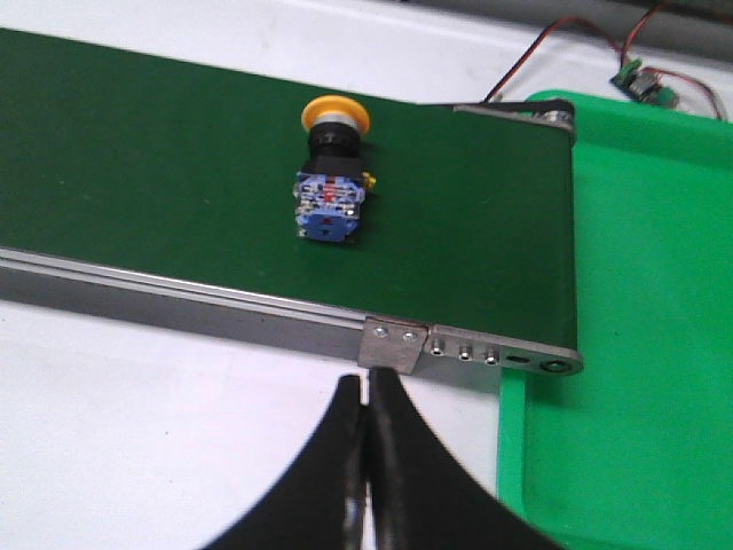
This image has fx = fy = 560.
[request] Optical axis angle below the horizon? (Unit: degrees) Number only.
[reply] 62
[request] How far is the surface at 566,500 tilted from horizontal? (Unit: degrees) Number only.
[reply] 1
